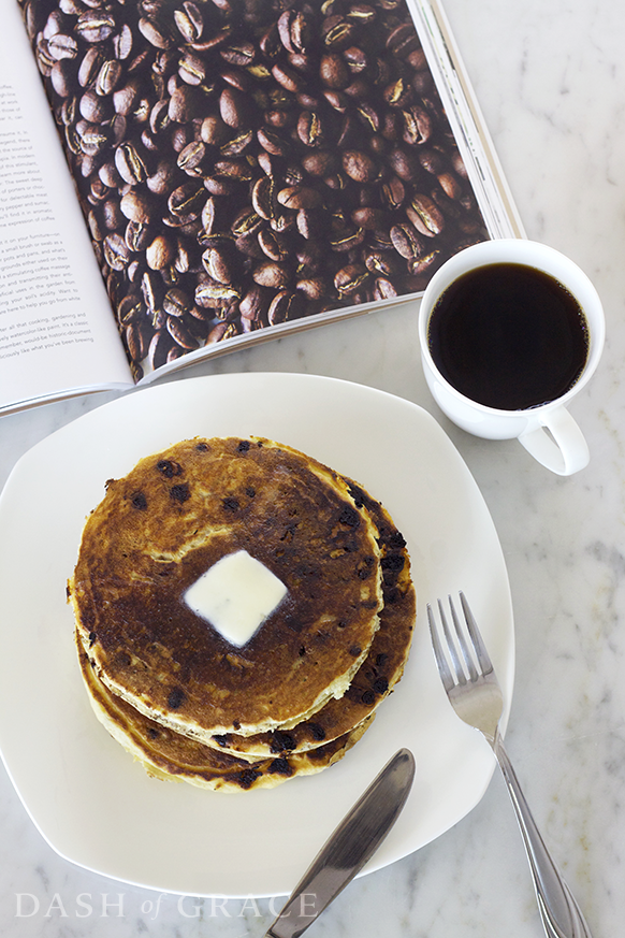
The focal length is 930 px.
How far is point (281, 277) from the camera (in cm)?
52.1
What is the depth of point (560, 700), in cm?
49.5
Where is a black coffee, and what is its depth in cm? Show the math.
Position in the image: (508, 336)
Edges: (430, 317), (586, 356)
Apparent size = sqrt((586 - 430)^2 + (356 - 317)^2) = 161 px
Real size ≈ 8.0 cm
Depth = focal length * real size / apparent size = 930 * 8.0 / 161 = 46.2 cm
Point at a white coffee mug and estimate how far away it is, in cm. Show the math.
Position in the image: (531, 421)
Edges: (496, 241), (552, 471)
Apparent size = sqrt((552 - 496)^2 + (471 - 241)^2) = 237 px
Real size ≈ 11.5 cm
Depth = focal length * real size / apparent size = 930 * 11.5 / 237 = 45.1 cm
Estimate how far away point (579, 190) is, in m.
0.550
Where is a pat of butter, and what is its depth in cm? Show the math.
Position in the image: (235, 595)
Edges: (193, 611), (280, 580)
Apparent size = sqrt((280 - 193)^2 + (611 - 580)^2) = 92 px
Real size ≈ 4.4 cm
Depth = focal length * real size / apparent size = 930 * 4.4 / 92 = 44.5 cm
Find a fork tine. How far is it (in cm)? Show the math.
Position in the image: (476, 637)
Edges: (461, 591), (489, 673)
Apparent size = sqrt((489 - 461)^2 + (673 - 591)^2) = 87 px
Real size ≈ 4.2 cm
Depth = focal length * real size / apparent size = 930 * 4.2 / 87 = 44.9 cm
